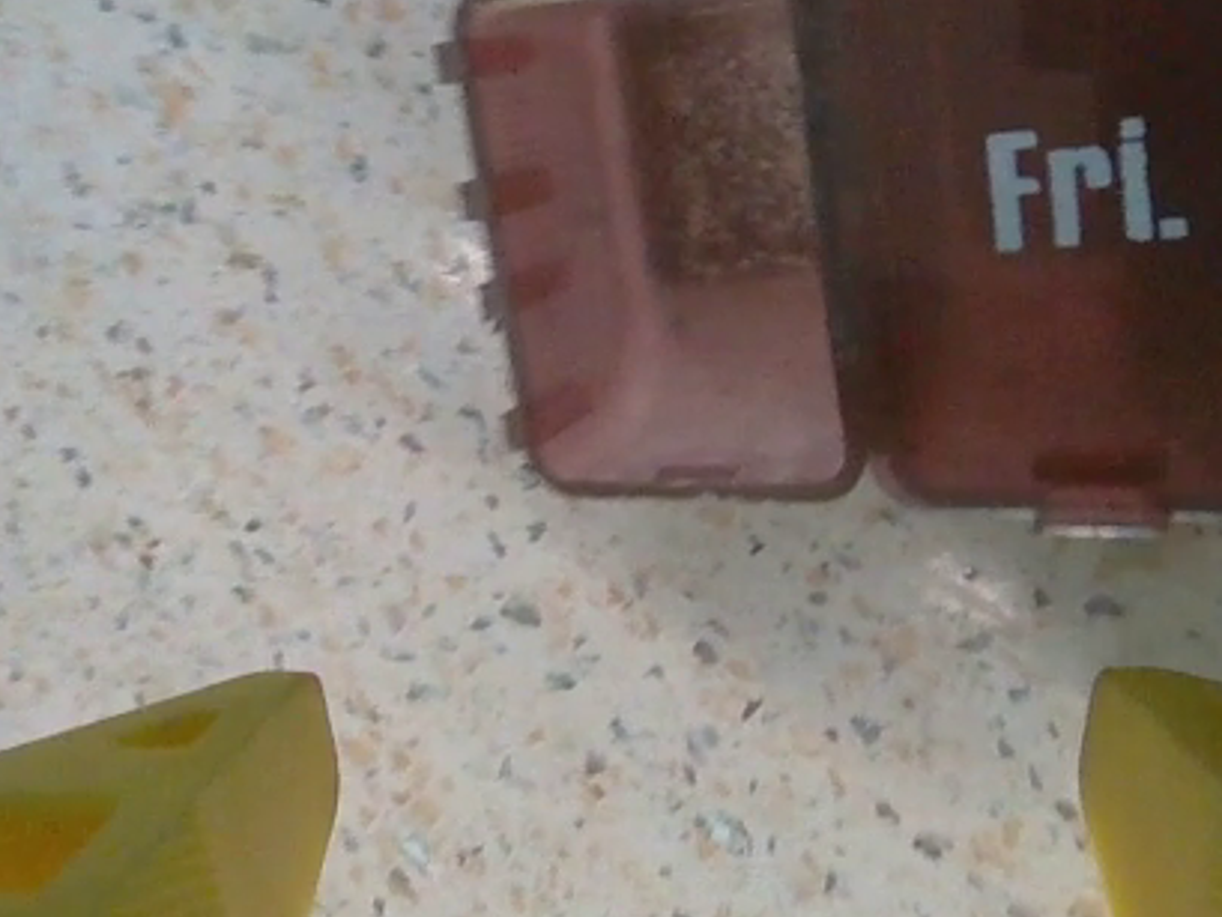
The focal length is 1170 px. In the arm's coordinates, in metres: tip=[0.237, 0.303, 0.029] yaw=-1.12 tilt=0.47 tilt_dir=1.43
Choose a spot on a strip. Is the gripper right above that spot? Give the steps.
Strip: pixel (1080, 377)
Spot straight below the gripper: (778, 631)
Gap right in the image: about 0.027 m
Gap up in the image: about 0.033 m
Image right, in the arm's axes = (cos(yaw), sin(yaw)) = (cos(-1.12), sin(-1.12)) = (0.436, -0.900)
Image up, in the arm's axes = (-sin(yaw), cos(yaw)) = (0.900, 0.436)
Move = gap right * image right + gap up * image up = 0.027 * (0.436, -0.900) + 0.033 * (0.900, 0.436) = (0.041, -0.010) m
New position = tip + move = (0.237, 0.303) + (0.041, -0.010) = (0.278, 0.293) m
Distance to move = sqrt(0.041^2 + (-0.010)^2) = 0.042 m
Lined up (within 0.02 m)? 0.042 >= 0.02, so no
